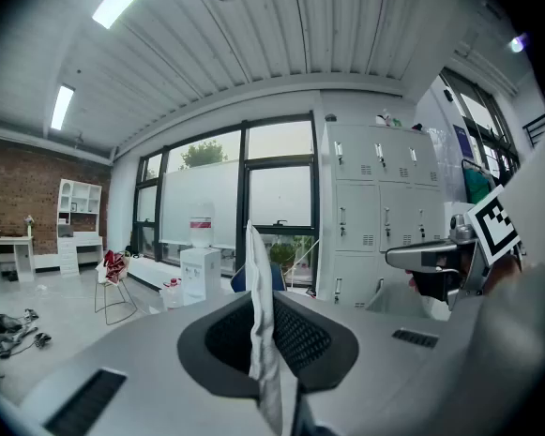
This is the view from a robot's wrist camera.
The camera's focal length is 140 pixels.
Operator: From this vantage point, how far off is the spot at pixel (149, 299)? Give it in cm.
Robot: About 150.3 cm.
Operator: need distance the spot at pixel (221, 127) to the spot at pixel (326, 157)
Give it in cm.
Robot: I get 186.4 cm.
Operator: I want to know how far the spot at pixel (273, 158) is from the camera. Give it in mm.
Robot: Roughly 1758 mm.
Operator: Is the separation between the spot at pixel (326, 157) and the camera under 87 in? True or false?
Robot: true
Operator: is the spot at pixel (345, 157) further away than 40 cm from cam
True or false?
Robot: true
